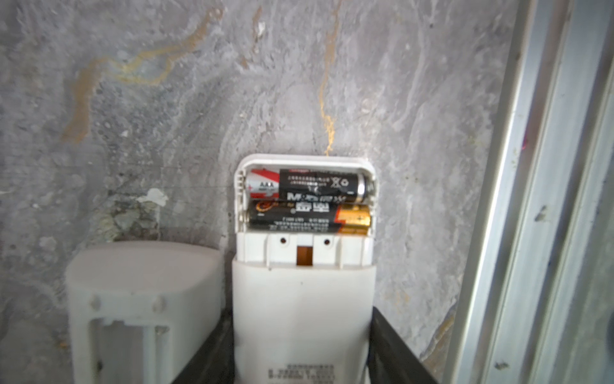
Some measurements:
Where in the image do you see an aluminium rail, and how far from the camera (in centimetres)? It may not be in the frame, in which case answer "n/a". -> <531, 199>, 10.5 cm
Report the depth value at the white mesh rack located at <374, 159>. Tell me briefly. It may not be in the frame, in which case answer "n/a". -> n/a
